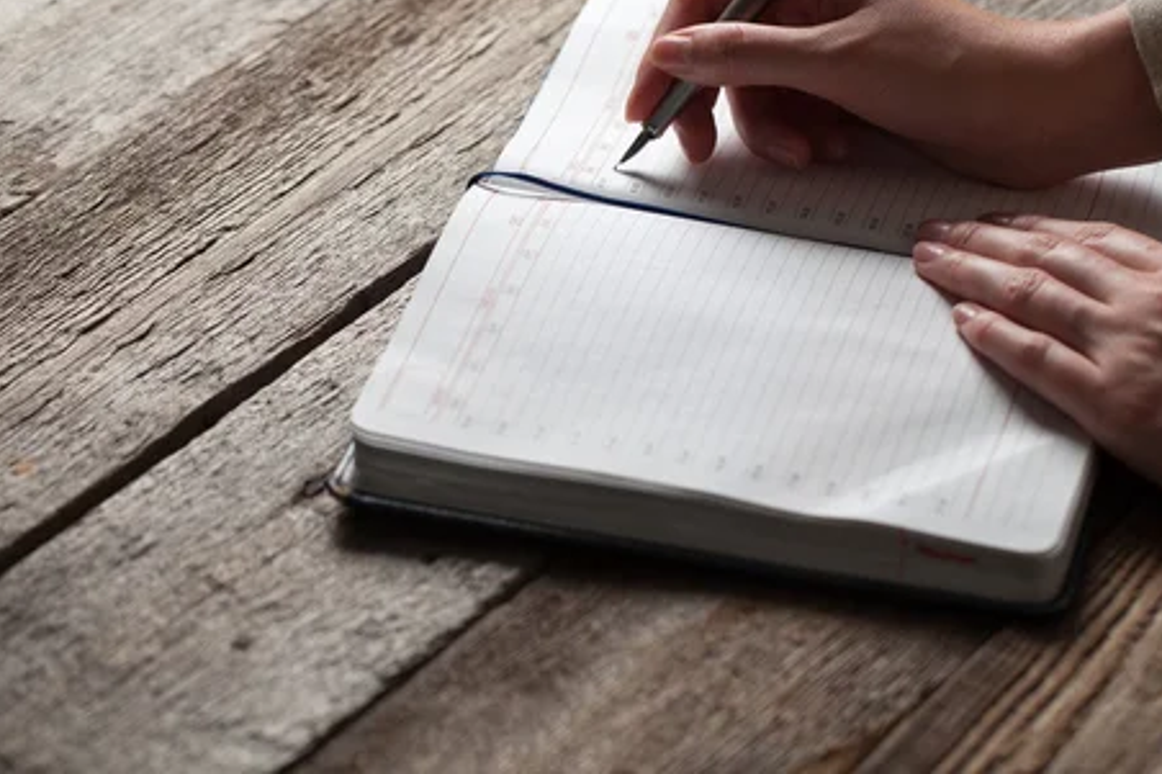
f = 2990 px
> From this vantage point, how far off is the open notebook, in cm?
86.7 cm.
